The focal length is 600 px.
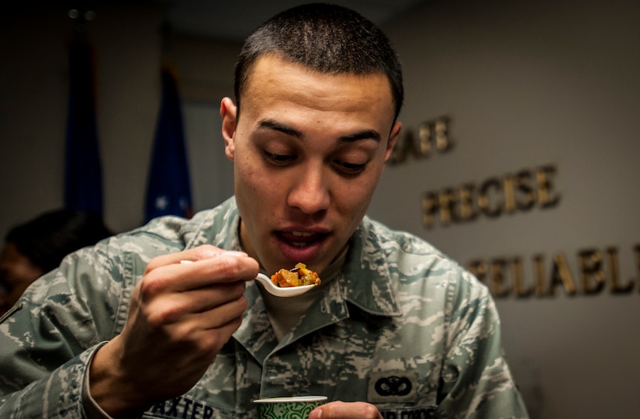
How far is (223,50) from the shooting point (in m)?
5.15

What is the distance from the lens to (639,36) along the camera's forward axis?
293cm

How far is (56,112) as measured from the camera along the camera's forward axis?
432 cm

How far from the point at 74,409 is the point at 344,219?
0.64 metres

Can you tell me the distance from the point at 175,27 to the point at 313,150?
13.3ft

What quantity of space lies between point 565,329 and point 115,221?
10.2 ft

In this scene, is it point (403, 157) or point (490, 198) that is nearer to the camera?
point (490, 198)

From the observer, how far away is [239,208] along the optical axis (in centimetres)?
137

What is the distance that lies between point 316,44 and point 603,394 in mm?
2564

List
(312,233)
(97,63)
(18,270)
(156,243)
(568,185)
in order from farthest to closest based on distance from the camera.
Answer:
(97,63) > (568,185) > (18,270) > (156,243) > (312,233)

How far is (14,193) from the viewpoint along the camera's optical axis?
13.5 ft

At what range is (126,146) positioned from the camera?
4488 mm

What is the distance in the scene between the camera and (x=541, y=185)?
3410 mm

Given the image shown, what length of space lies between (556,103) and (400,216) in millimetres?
1543

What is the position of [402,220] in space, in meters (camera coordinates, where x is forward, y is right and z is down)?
(4.57, 0.62, 0.09)

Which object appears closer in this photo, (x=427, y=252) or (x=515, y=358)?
(x=427, y=252)

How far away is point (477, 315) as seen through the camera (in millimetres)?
1580

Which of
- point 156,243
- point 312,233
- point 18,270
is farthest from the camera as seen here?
point 18,270

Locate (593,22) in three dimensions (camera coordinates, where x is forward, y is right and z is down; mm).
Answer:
(3195, 1453, -994)

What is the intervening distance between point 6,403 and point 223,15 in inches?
157

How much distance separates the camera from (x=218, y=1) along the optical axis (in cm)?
445

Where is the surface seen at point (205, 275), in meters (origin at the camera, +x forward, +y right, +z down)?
(0.94, -0.18, 0.10)

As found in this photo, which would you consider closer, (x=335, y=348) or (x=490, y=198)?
(x=335, y=348)
